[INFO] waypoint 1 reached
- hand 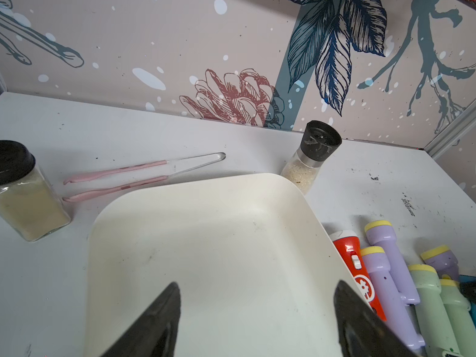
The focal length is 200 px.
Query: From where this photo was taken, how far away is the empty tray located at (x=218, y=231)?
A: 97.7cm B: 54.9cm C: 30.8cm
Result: C
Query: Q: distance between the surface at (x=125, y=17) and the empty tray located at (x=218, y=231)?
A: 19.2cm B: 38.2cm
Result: B
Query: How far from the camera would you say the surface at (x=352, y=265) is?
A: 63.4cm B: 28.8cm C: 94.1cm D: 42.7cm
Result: B
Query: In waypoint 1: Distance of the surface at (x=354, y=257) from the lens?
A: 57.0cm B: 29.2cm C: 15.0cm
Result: B
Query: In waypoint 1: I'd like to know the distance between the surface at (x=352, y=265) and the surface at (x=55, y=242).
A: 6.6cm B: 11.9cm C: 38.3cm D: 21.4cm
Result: C
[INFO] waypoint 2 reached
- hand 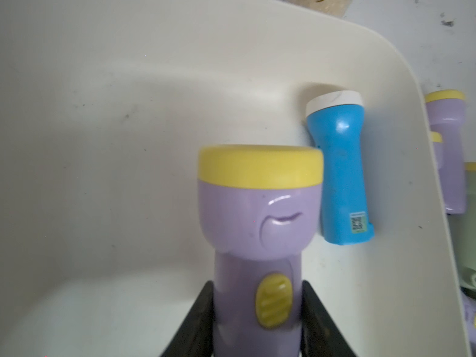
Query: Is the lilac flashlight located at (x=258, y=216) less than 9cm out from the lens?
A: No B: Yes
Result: B
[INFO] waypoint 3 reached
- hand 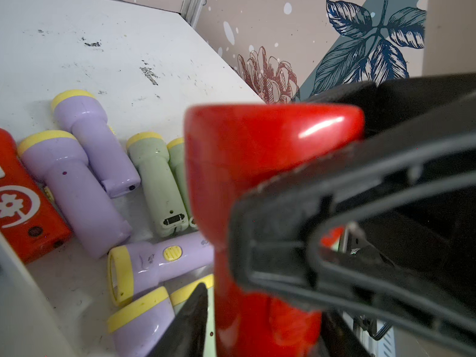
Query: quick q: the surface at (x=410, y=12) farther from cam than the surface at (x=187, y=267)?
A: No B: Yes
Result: B
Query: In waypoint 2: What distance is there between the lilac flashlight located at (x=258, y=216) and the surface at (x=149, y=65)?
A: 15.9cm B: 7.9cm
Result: A
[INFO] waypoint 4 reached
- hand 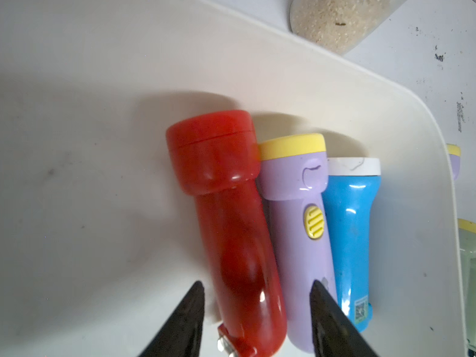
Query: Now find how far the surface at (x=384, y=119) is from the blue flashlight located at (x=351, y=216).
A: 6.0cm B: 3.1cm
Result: A
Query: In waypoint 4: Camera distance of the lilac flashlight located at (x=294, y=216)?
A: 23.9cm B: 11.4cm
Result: B
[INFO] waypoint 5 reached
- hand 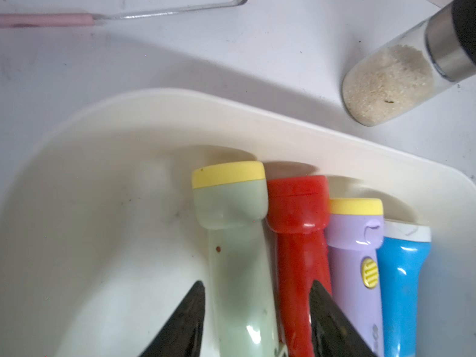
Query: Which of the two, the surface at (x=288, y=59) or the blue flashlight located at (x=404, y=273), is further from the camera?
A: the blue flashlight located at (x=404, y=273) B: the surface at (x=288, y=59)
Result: B
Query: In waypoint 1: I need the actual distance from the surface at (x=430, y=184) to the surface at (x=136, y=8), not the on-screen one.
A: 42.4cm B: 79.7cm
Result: B
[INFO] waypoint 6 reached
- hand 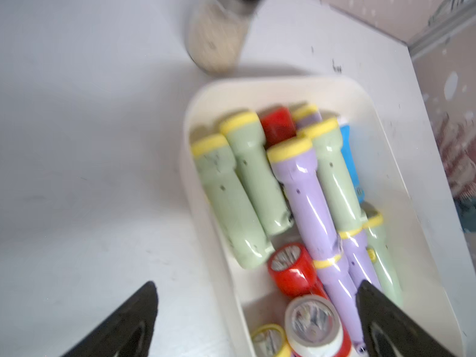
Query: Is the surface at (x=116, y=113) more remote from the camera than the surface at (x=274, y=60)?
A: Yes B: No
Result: B
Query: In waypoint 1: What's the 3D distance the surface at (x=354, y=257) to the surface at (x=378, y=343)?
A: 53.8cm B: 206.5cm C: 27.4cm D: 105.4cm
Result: C
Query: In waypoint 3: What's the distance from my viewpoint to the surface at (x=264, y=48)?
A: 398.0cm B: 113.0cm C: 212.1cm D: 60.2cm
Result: D
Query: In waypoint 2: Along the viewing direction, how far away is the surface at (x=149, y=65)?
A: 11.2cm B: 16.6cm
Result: B
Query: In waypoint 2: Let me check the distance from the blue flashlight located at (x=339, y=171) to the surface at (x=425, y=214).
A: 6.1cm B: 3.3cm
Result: A
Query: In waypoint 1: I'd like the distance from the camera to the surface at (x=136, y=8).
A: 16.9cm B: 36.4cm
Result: B
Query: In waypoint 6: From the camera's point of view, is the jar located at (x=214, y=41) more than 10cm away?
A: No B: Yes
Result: B
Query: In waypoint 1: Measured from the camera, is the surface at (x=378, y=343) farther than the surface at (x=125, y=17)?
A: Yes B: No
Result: B
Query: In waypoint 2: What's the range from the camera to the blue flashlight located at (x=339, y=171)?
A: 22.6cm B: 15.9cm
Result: B
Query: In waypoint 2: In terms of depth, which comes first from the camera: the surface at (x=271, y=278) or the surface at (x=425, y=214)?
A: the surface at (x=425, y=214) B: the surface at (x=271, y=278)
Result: B
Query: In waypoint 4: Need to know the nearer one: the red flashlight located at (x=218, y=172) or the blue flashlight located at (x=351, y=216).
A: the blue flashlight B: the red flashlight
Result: B
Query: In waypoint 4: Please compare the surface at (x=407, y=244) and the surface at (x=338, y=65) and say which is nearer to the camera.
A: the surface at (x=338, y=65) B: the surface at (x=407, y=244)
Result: A
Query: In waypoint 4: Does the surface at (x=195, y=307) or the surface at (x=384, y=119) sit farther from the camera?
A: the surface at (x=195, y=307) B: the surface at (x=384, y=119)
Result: B
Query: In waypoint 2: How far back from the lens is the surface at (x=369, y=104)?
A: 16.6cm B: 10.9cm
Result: A
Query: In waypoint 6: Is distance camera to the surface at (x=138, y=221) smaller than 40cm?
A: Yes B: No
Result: A
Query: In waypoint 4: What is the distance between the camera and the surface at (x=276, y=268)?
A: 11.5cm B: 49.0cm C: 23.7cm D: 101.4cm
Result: A
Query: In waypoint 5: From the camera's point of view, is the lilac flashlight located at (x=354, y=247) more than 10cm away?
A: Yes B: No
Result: A
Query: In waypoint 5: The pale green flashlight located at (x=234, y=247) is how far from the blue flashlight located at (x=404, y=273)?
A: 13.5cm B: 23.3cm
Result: A
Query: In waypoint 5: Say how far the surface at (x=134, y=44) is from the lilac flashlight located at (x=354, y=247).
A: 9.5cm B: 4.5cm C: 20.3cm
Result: C
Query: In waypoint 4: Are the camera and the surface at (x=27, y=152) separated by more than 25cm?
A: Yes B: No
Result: B
